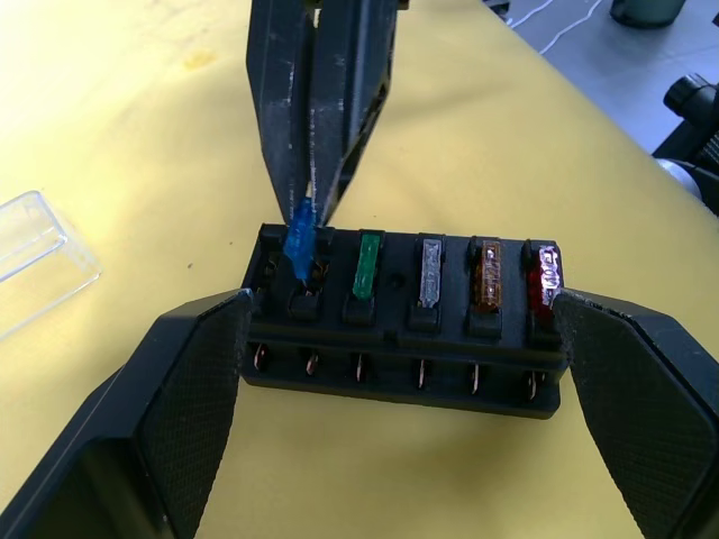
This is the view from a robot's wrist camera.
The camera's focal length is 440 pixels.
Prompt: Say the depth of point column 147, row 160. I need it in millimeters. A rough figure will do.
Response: 210 mm.

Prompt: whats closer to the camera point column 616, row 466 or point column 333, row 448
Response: Point column 616, row 466.

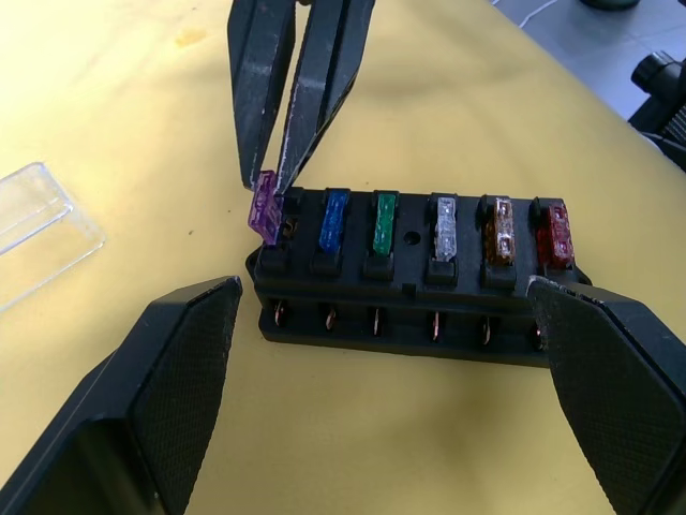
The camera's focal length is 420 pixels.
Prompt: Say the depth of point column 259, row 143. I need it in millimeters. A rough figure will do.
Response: 113 mm.

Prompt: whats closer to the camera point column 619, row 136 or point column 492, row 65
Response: Point column 619, row 136.

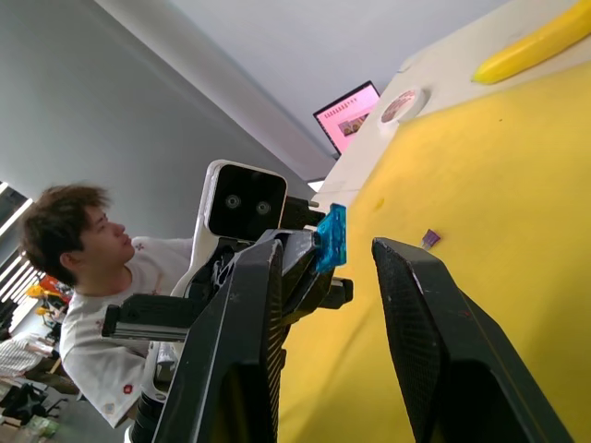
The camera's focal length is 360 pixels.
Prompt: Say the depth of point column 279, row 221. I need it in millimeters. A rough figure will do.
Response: 224 mm.

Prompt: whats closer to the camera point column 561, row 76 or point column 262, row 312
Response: Point column 262, row 312.

